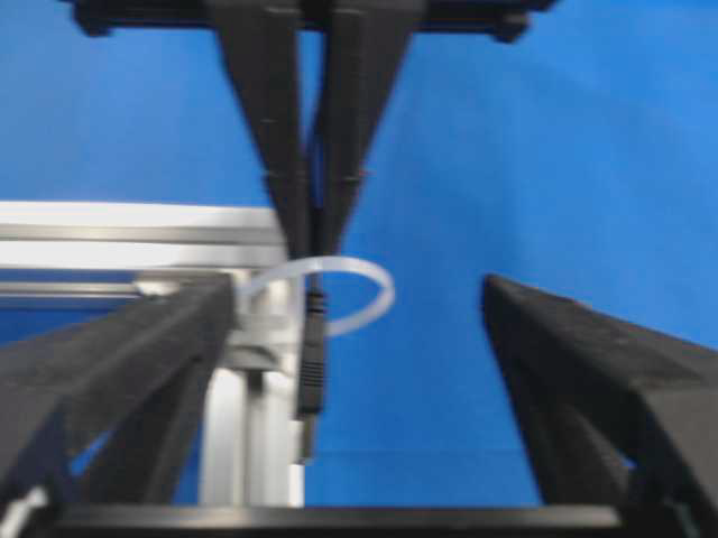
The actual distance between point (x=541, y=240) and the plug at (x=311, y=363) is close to 0.159 m.
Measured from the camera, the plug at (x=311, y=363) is 0.193 m away.
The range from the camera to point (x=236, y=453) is 0.220 m.
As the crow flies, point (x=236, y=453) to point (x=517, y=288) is 0.119 m.
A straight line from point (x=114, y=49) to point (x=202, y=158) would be 0.089 m long.
